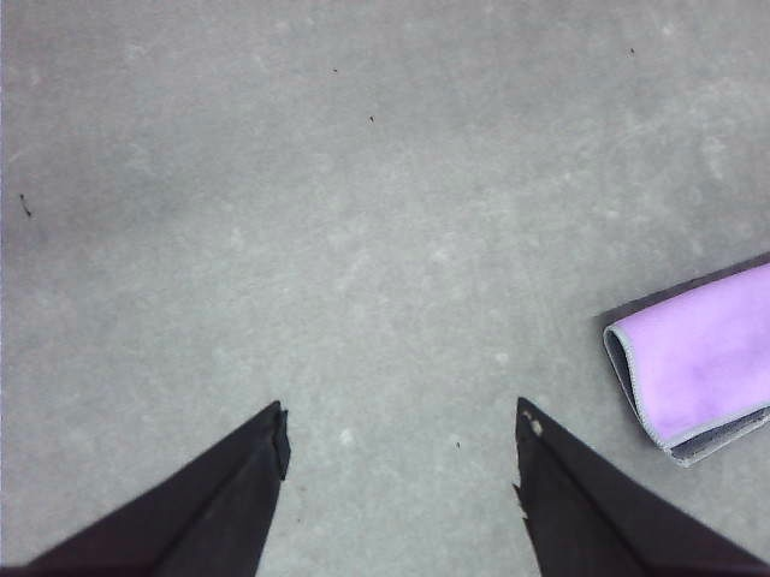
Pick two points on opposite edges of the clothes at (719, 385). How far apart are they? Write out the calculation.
Real span ≈ 12.3 cm
Endpoints: (681, 293), (741, 436)
Apparent span = √((741 − 681)² + (436 − 293)²) = 155 px
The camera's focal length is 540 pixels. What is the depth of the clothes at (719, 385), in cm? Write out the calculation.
Depth = focal length × real span / apparent span = 540 × 12.3 / 155 = 42.9 cm
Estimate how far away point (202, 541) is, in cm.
8.2
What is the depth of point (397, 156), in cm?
40.6
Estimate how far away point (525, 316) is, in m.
0.41
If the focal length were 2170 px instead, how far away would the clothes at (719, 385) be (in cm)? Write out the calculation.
Depth = focal length × real span / apparent span = 2170 × 12.3 / 155 = 172.2 cm
